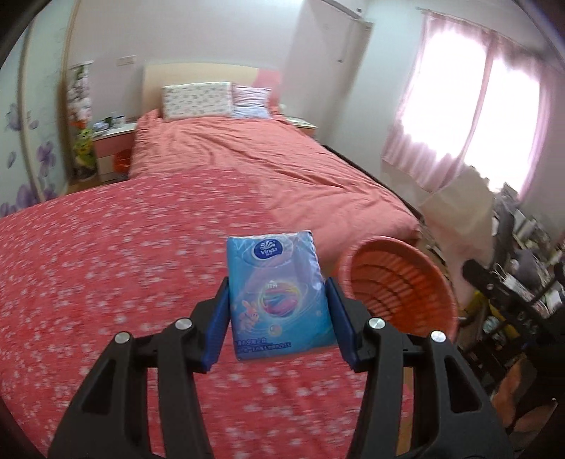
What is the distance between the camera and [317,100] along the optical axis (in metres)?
2.502

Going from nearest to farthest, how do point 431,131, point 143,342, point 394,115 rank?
1. point 143,342
2. point 431,131
3. point 394,115

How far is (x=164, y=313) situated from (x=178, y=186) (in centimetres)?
26.6

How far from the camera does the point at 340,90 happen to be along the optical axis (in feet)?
8.367

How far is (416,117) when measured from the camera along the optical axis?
183.8 cm

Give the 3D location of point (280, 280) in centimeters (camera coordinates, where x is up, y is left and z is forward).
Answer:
(-2.4, 0.1, 10.7)

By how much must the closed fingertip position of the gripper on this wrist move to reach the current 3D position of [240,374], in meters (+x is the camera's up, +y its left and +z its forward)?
(-0.105, 0.040, 0.046)

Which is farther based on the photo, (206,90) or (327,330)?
(206,90)

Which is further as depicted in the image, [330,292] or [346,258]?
[346,258]

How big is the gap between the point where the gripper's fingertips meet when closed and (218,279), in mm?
151

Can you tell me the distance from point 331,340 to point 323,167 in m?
1.305

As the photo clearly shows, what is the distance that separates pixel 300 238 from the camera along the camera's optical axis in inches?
4.82

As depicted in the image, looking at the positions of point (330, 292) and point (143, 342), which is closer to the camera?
point (143, 342)

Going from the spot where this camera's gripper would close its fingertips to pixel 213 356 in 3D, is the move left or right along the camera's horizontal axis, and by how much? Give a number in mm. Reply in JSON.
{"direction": "left", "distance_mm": 27}

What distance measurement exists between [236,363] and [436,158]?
2.468 metres

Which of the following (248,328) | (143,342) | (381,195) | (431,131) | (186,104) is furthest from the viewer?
(431,131)

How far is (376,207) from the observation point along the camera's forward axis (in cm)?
103.0

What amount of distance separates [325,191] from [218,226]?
2.629 feet

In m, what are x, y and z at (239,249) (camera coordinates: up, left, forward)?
(-0.009, 0.023, 0.116)

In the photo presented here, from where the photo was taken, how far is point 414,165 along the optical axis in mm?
2014

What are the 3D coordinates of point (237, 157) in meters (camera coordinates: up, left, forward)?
(0.420, 0.251, 1.160)

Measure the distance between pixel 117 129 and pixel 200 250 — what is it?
1.861 meters

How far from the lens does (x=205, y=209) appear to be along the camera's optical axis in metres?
0.353

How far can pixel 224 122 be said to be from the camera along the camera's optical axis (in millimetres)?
1620

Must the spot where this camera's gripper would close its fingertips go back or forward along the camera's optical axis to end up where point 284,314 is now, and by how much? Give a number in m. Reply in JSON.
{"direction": "back", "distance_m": 0.033}

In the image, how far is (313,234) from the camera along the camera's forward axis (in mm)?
750

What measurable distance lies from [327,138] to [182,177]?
306.2 cm
